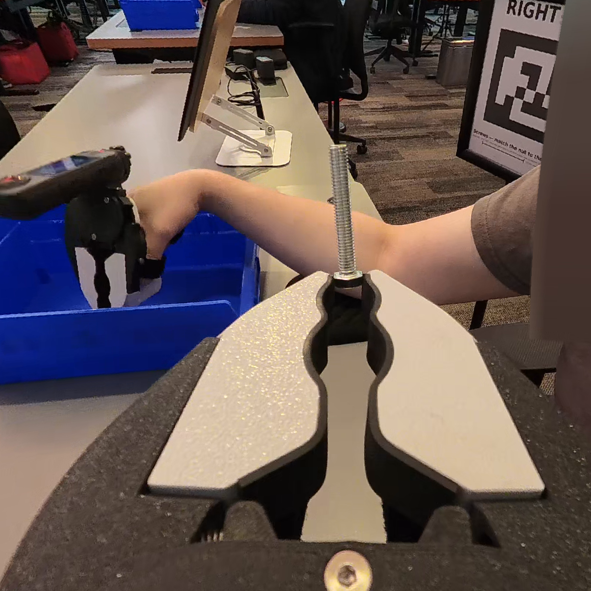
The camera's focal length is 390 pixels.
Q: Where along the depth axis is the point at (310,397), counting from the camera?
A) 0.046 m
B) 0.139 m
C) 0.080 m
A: C) 0.080 m
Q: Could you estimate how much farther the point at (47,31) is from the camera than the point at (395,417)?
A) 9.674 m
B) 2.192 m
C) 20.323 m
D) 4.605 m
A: D) 4.605 m
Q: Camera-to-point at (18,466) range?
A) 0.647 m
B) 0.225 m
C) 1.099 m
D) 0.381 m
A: D) 0.381 m
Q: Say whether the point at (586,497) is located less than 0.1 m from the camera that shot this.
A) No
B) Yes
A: B) Yes
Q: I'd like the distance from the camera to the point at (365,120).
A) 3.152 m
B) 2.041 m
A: A) 3.152 m
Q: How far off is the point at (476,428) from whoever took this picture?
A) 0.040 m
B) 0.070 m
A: B) 0.070 m
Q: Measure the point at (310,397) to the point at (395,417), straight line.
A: 0.018 m
